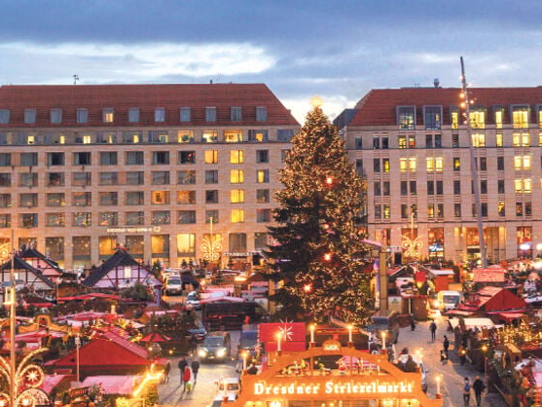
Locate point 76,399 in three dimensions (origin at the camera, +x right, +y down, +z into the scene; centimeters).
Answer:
(-721, 727, 3609)

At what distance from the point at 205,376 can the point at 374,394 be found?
690 inches

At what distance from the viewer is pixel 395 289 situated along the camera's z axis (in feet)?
242

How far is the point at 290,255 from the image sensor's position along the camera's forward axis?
194ft

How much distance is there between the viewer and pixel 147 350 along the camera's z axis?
5063 cm

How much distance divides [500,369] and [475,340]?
24.6 feet

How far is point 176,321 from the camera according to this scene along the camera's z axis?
58.7 m

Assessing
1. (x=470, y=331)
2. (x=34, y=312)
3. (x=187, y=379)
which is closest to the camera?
(x=187, y=379)

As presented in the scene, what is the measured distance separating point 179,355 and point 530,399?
24.8m

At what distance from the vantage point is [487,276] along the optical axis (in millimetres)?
71334

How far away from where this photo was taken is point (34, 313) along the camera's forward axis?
218 feet

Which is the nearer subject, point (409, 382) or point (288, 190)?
point (409, 382)

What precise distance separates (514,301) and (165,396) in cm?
2459

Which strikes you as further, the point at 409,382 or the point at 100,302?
the point at 100,302

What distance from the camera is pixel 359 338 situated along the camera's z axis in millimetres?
52433

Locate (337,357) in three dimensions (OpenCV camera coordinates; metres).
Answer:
(2.94, 6.86, 43.05)

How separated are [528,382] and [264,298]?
34.1 meters

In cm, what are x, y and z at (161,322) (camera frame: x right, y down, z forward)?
(-660, 716, 5850)

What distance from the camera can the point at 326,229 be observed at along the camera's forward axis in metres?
58.3

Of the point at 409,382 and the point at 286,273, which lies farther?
the point at 286,273

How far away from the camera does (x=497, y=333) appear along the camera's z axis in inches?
2020

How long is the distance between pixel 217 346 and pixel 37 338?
9.95 meters

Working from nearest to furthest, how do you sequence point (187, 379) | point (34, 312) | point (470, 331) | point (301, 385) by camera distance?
point (301, 385), point (187, 379), point (470, 331), point (34, 312)
